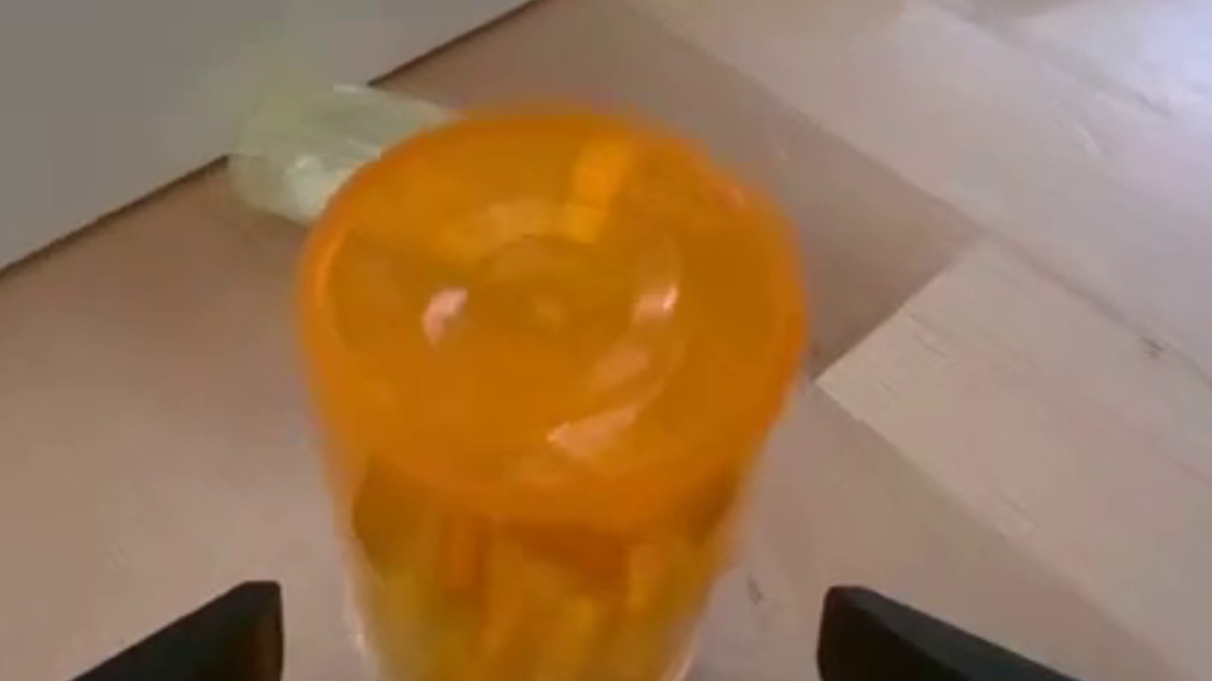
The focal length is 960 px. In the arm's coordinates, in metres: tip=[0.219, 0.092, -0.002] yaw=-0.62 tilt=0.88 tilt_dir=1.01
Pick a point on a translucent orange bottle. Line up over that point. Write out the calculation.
Translucent orange bottle: at (547, 431)
Going straight down, the gripper lands at: (564, 621)
Offset right in the picture ≈ -0.002 m
Offset up in the picture ≈ -0.002 m
Picture right, in the arm's axes = (cos(yaw), sin(yaw)) = (cos(-0.62), sin(-0.62)) = (0.814, -0.581)
Picture up, in the arm's axes = (-sin(yaw), cos(yaw)) = (0.581, 0.814)
Move = offset right * picture right + offset up * picture up = -0.002 * (0.814, -0.581) + (-0.002) * (0.581, 0.814) = (-0.003, 0.000) m
Goal = tip + move = (0.219, 0.092) + (-0.003, 0.000) = (0.216, 0.092) m
Distance to move = sqrt((-0.003)^2 + 0.000^2) = 0.003 m
Lined up before the move (within 0.02 m)? 0.003 < 0.02, so yes
